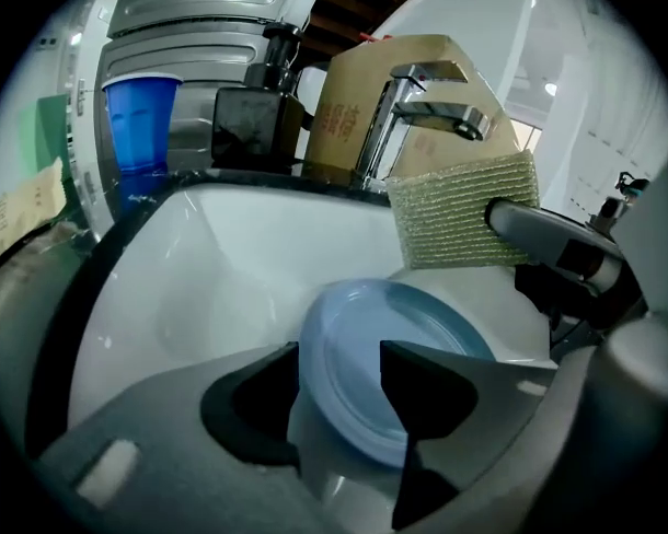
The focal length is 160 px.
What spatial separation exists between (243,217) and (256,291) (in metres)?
0.082

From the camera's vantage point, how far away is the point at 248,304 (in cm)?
16.4

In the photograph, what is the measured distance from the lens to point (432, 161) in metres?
0.276

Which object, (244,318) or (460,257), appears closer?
(460,257)

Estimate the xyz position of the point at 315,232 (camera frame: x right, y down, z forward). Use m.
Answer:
(-0.021, -0.039, 0.186)

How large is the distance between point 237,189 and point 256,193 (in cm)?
1.8

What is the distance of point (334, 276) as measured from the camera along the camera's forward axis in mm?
235

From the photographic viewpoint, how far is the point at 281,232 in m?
0.170

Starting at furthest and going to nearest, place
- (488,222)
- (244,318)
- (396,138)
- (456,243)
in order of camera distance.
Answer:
(396,138), (244,318), (456,243), (488,222)

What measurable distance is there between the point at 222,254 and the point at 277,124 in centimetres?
13.1

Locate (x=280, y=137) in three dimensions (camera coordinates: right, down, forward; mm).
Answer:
(-47, -115, 120)

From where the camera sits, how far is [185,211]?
0.333ft

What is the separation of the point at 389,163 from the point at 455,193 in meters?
0.136

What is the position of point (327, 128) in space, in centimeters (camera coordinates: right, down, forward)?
(-1.9, -41.0, 40.3)

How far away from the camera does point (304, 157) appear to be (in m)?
0.622

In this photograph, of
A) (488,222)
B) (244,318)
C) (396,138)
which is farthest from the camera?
(396,138)

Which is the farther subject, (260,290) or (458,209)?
(260,290)

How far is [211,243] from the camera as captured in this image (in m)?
0.137

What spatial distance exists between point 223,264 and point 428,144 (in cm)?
38.5

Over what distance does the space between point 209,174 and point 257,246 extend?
0.275 feet

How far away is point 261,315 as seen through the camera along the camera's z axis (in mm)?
168

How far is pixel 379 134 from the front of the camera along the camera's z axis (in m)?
0.174
